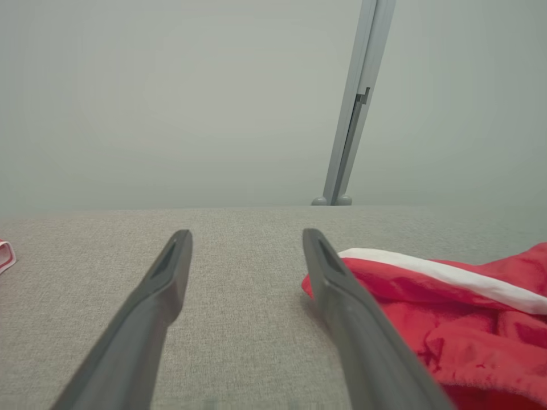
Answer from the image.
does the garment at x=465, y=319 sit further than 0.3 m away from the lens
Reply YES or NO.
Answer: NO
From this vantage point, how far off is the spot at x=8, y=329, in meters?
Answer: 0.183 m
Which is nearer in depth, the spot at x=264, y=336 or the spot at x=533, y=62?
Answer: The spot at x=264, y=336
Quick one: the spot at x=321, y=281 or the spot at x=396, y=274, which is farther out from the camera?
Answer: The spot at x=396, y=274
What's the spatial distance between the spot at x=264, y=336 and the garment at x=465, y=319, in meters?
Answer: 0.154 m
